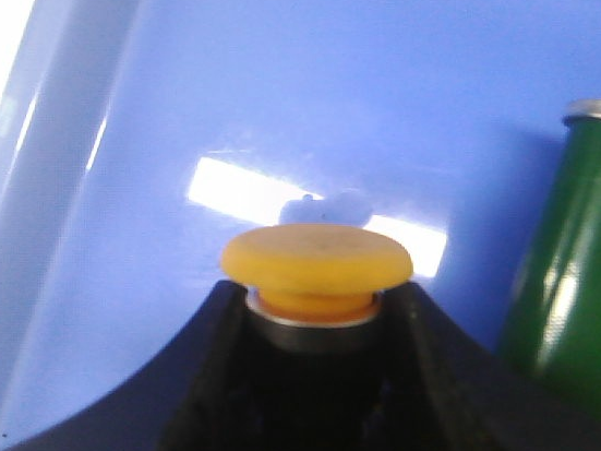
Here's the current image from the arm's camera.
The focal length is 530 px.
### The surface at x=554, y=384 vs the surface at x=397, y=402: is the first one nearer the camera?
a: Yes b: No
b

### What's the depth to the surface at x=485, y=177?
a: 207 mm b: 532 mm c: 332 mm d: 853 mm
a

### From this vantage point, how far off is the surface at x=79, y=392?
a: 108 mm b: 54 mm c: 219 mm
c

### What's the as-the-crow-flies distance from the surface at x=485, y=177 to the surface at x=79, y=392?
a: 44 mm b: 368 mm c: 89 mm d: 181 mm
d

### Say whether the surface at x=176, y=85 is located less than 160 mm from the camera that shot this.
a: No b: Yes
a

### How far from the camera would you say the surface at x=382, y=3 is?
a: 427 mm b: 865 mm c: 211 mm
c

### From the camera, how far is the surface at x=481, y=144?
a: 739 mm b: 208 mm c: 392 mm
b

